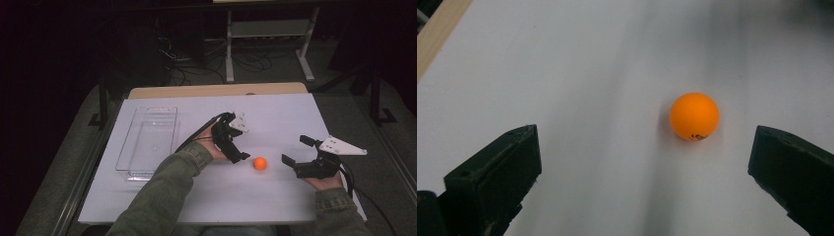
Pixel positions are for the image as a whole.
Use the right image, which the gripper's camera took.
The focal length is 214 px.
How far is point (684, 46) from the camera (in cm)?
23.8
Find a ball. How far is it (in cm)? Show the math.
Location: (694, 116)
Edge pixels: (669, 116), (719, 116)
Apparent size = 719 - 669 = 50 px
Physical size ≈ 3.9 cm
Distance = focal length · physical size / apparent size = 214 · 3.9 / 50 = 16.7 cm
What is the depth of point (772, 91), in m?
0.204
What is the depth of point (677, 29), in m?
0.250
